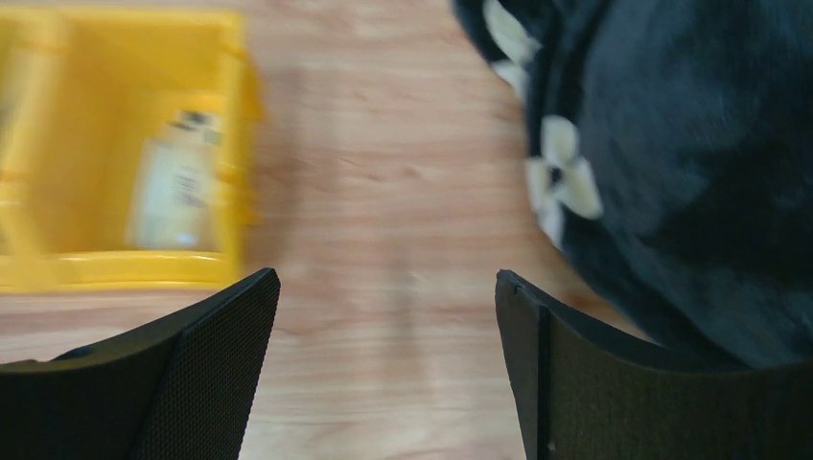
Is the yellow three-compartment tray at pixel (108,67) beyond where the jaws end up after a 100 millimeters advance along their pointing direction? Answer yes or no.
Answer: Yes.
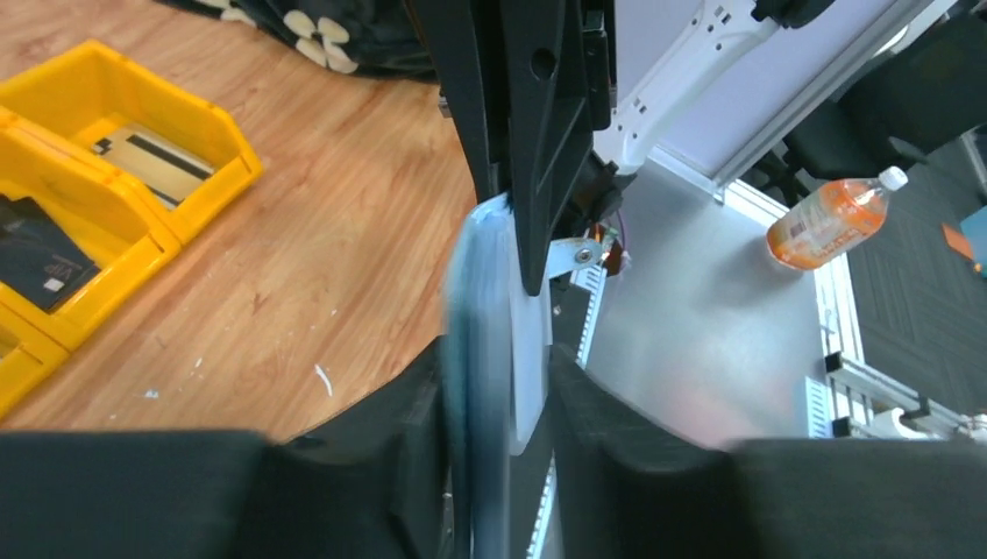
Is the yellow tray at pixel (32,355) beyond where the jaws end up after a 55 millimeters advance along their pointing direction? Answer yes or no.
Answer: Yes.
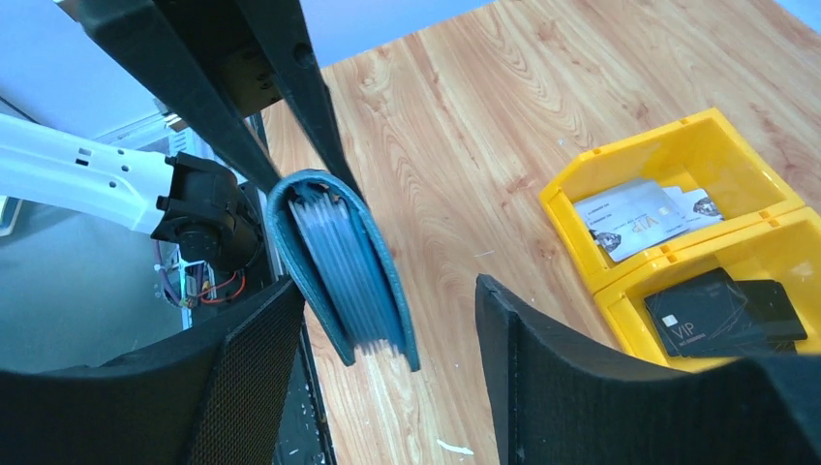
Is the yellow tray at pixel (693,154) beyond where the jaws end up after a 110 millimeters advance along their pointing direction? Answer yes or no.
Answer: Yes.
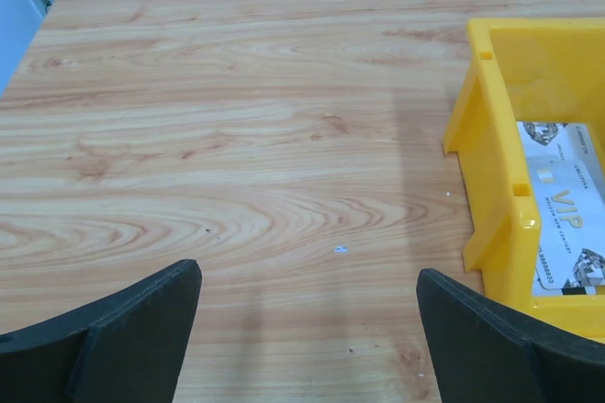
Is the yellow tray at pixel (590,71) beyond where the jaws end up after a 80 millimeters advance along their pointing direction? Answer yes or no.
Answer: Yes.
